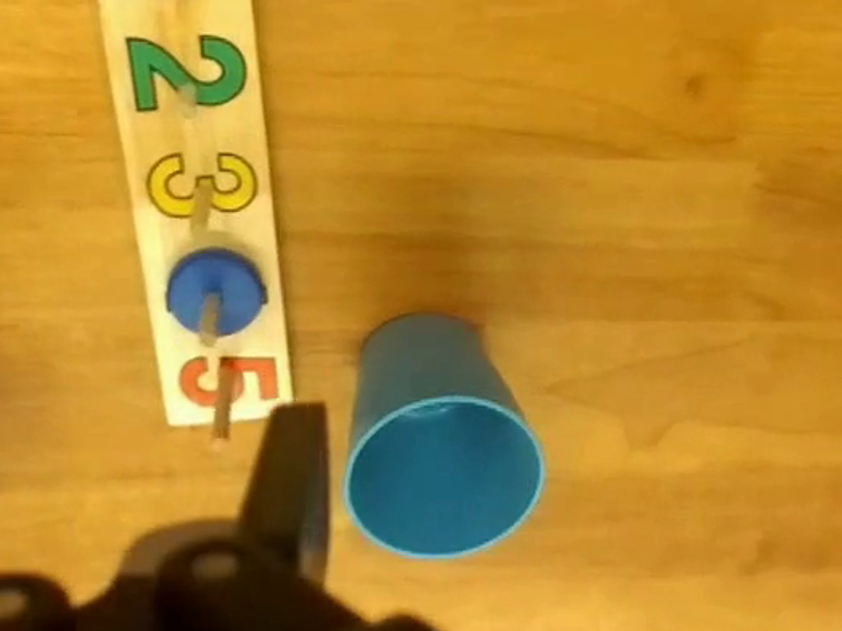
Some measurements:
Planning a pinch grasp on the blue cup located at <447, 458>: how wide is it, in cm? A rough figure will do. roughly 8 centimeters
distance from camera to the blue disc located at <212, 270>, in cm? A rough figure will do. 46 centimeters, roughly.
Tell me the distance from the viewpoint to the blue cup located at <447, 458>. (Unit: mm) Depth: 498 millimeters.
